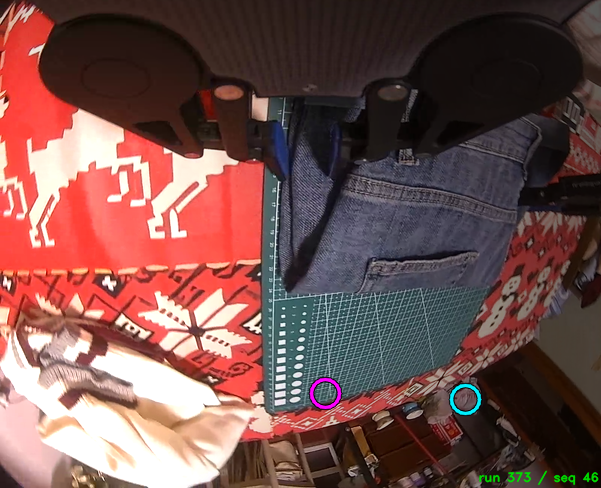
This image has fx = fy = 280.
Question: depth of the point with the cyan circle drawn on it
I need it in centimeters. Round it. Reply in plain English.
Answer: The point with the cyan circle drawn on it sits about 168 cm away.

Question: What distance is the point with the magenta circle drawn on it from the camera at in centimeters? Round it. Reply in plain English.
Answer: Close to 32 cm.

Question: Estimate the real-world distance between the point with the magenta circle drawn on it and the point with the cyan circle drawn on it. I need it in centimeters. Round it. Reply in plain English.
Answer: 208 cm

